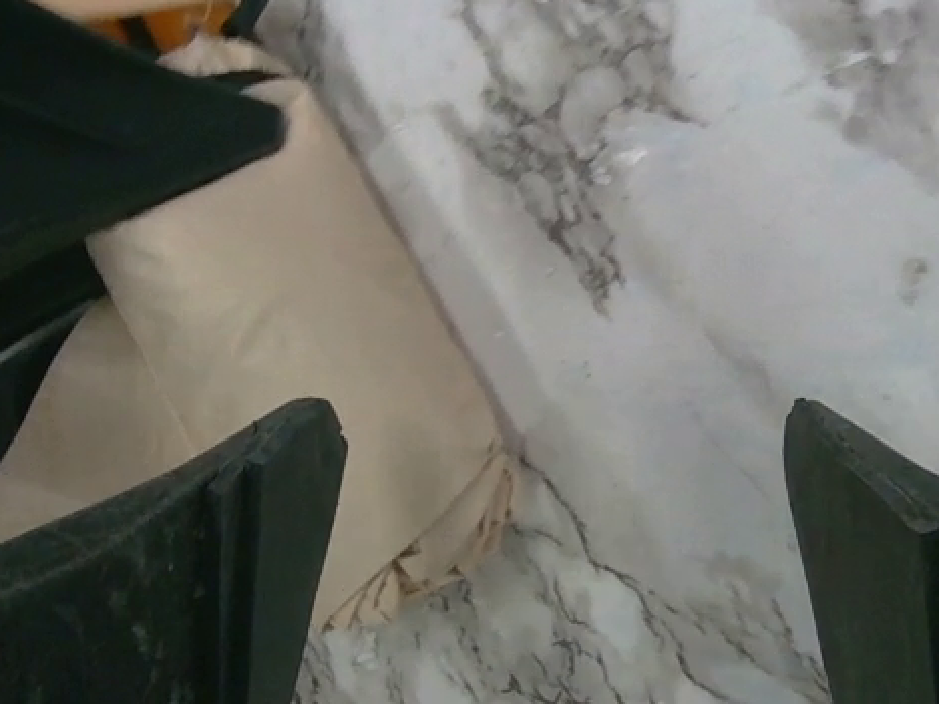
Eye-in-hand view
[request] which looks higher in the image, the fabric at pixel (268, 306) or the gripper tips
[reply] the fabric at pixel (268, 306)
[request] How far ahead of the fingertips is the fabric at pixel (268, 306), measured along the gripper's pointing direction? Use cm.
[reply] 4.6 cm
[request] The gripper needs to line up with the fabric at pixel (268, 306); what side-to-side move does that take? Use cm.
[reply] 6.8 cm to the left
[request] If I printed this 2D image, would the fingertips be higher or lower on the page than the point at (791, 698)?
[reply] higher
